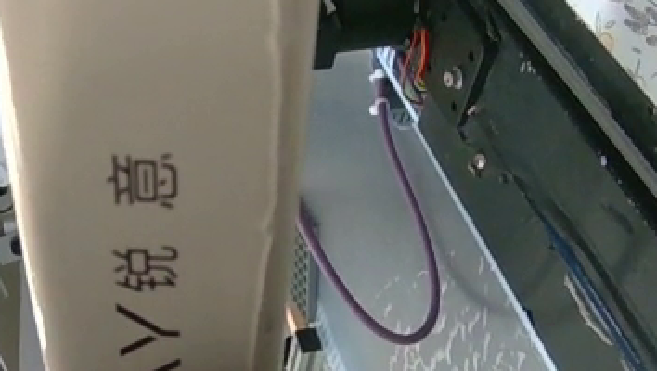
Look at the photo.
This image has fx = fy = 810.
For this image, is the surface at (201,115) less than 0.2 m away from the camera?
yep
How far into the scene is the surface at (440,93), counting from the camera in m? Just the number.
0.553
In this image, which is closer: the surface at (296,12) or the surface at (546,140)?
surface at (296,12)
